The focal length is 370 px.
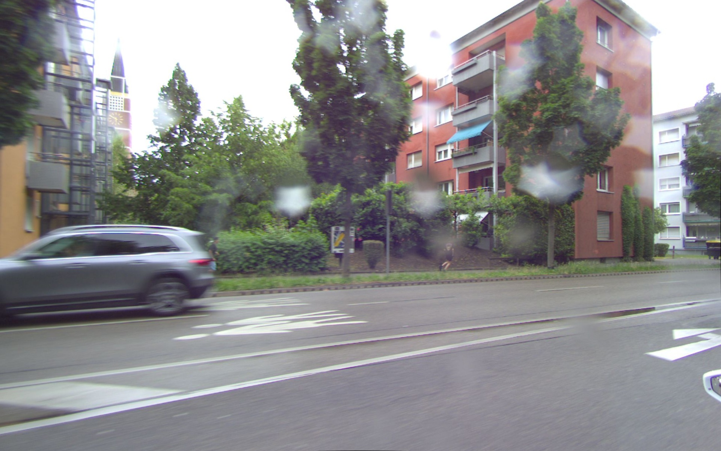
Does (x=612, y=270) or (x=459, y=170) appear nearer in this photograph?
(x=612, y=270)

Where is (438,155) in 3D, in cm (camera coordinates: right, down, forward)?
(591, -556, 2920)

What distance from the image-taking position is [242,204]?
23659 mm

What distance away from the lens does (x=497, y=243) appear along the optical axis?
20.2 metres

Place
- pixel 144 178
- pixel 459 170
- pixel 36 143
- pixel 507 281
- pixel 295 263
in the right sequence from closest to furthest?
1. pixel 507 281
2. pixel 295 263
3. pixel 36 143
4. pixel 459 170
5. pixel 144 178

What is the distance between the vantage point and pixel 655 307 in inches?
298

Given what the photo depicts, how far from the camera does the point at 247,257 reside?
779 cm

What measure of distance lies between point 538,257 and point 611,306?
13082 millimetres

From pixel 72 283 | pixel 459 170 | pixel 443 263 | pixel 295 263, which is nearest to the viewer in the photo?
pixel 72 283

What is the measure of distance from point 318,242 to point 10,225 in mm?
10847

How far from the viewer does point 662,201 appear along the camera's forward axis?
44230 mm

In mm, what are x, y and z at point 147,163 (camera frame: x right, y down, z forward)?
(-17836, -5115, 30480)

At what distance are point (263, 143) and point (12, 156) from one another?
42.2 feet

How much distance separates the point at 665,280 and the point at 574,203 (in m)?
8.44

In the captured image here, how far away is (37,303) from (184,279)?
2203 mm

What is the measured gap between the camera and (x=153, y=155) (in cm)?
3262

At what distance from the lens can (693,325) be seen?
6052 mm

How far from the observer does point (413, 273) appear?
13378 millimetres

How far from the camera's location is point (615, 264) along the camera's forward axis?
17757 millimetres

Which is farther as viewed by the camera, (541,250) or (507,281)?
(541,250)

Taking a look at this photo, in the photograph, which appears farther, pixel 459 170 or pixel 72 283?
pixel 459 170

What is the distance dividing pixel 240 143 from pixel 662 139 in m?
48.3

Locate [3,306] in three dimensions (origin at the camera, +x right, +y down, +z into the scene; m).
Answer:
(-5.82, 1.21, 5.98)
